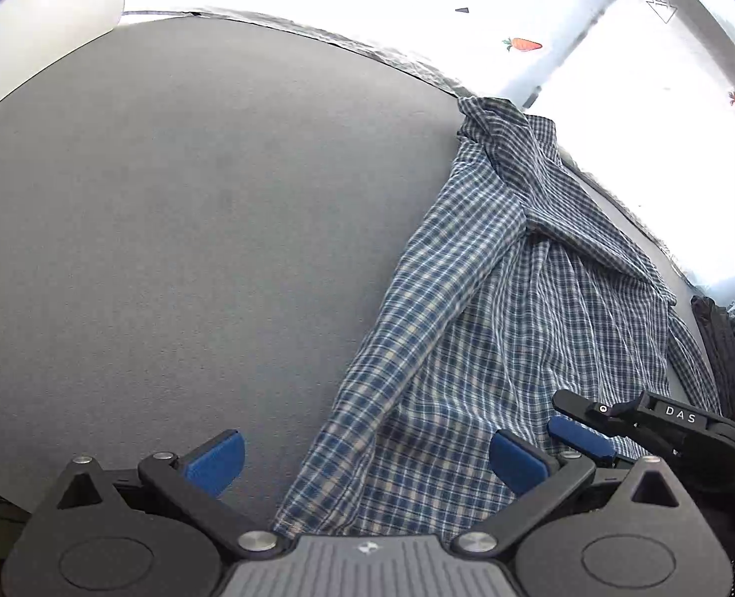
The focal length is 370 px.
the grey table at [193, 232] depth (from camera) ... 24.1 cm.
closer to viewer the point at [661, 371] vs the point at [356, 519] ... The point at [356, 519].
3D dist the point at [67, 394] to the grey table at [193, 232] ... 13.9 cm.
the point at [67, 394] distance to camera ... 15.3 cm.
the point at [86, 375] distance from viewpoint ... 16.4 cm.
